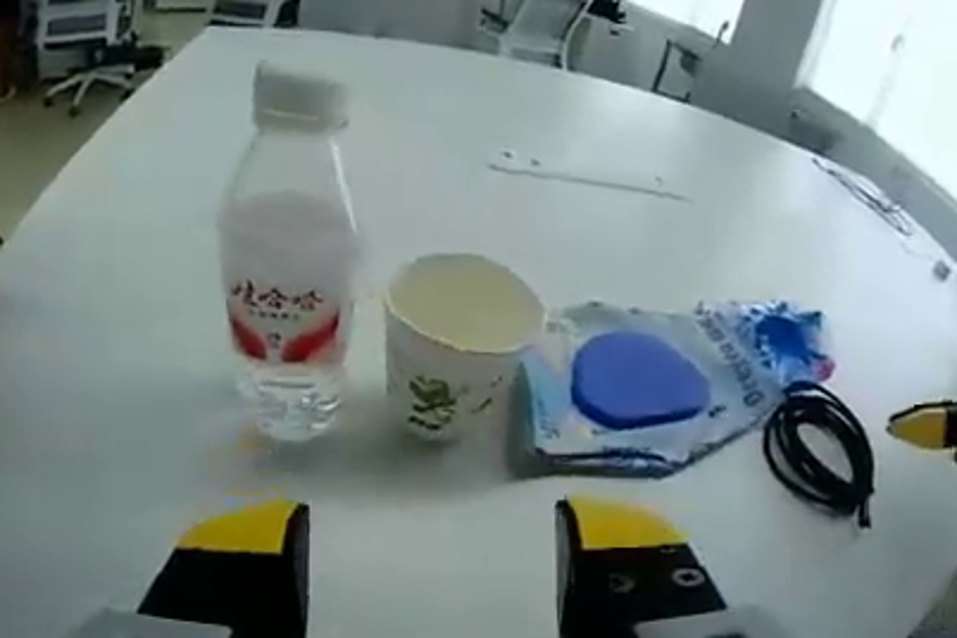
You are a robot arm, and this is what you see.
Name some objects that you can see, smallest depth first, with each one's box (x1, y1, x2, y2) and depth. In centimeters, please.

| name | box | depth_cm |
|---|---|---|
| clear plastic water bottle | [219, 64, 359, 440] | 16.2 |
| white paper cup | [386, 255, 545, 440] | 22.2 |
| coiled black cable | [762, 383, 874, 528] | 26.2 |
| blue plastic wipes package | [509, 302, 833, 478] | 32.2 |
| white plastic strip | [488, 150, 693, 202] | 55.4 |

